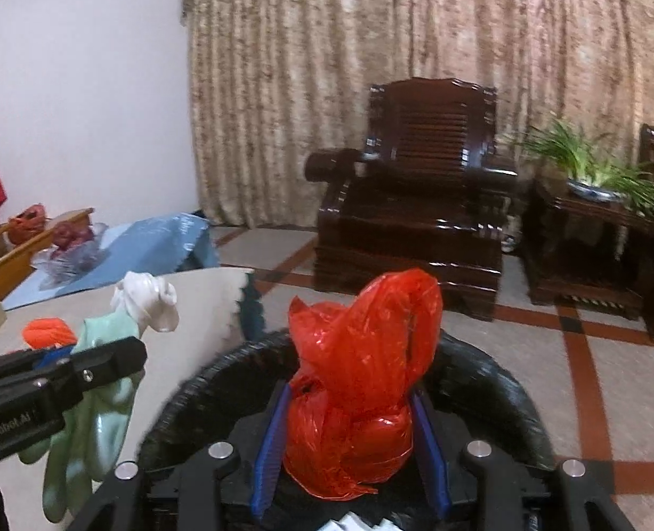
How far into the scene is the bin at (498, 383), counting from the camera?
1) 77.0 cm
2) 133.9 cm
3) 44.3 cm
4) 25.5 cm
4)
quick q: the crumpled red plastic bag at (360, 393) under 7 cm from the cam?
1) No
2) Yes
1)
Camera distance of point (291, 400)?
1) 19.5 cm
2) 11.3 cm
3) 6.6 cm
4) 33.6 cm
2)
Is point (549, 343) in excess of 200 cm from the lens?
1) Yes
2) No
2)
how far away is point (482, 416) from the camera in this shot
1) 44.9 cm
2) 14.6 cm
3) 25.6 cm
3)
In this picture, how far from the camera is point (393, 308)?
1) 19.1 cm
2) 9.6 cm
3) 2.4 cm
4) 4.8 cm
2)
